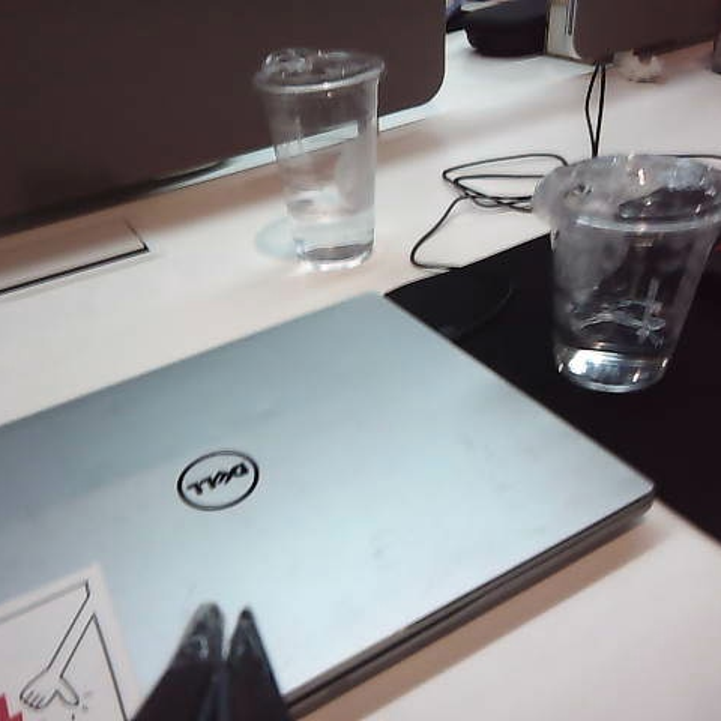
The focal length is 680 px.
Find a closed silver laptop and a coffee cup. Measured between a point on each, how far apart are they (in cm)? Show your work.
Closed silver laptop: pixel (296, 451), depth ≈ 34.3 cm
Coffee cup: pixel (634, 271), depth ≈ 32.7 cm
Gap in the image plane ≈ 18.4 cm
Depth gap = 34.3 - 32.7 = 1.6 cm
Straight-line distance = √(gap in the image plane² + depth gap²) = √(18.4² + 1.6²) = 18.5 cm
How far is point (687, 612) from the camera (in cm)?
26.8
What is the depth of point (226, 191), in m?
0.721
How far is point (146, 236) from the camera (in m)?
0.646
